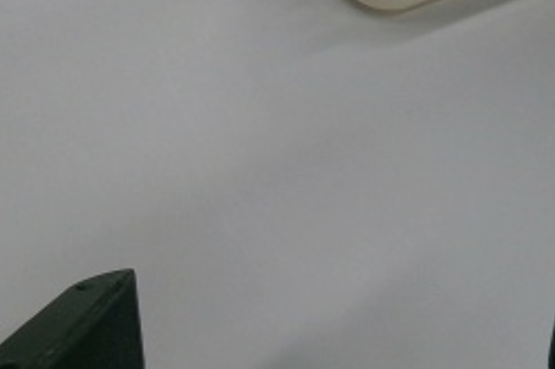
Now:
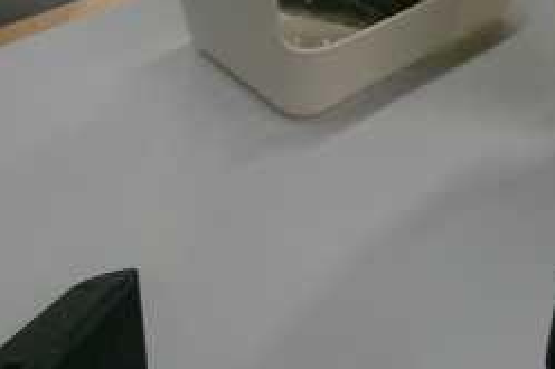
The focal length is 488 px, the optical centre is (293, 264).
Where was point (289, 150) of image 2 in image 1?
[363, 54]
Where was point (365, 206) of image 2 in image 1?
[451, 125]
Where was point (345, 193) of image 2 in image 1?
[427, 107]
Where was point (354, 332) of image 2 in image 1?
[428, 267]
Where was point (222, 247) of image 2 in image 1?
[273, 150]
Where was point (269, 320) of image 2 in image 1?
[323, 241]
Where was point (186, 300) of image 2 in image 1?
[224, 206]
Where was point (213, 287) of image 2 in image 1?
[258, 194]
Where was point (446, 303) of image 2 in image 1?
[546, 247]
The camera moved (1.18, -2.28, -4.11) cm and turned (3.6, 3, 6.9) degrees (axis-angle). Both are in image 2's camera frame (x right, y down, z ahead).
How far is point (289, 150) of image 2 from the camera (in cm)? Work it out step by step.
Match in image 1: (363, 54)
Lens distortion: small
With the camera's turn undone = (363, 54) rotated by (-3.6, -3, -6.9) degrees = (313, 85)
Shift in y = 85 - 150 = -65 px
Pixels from centre = 85 - 264 = -179 px
Depth = (focal length * move down - pixels from centre * move ahead) / shift = (488 * (-2.28) - (-179) * (-4.11)) / (-65) = (-1112.64 - 735.69) / (-65) = -1848.33 / (-65) = 28.4 cm
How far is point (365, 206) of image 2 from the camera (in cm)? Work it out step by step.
Match in image 1: (451, 125)
Lens distortion: small
With the camera's turn undone = (451, 125) rotated by (-3.6, -3, -6.9) degrees = (406, 143)
Shift in y = 143 - 206 = -63 px
Pixels from centre = 143 - 264 = -121 px
Depth = (focal length * move down - pixels from centre * move ahead) / shift = (488 * (-2.28) - (-121) * (-4.11)) / (-63) = (-1112.64 - 497.31) / (-63) = -1609.95 / (-63) = 25.6 cm
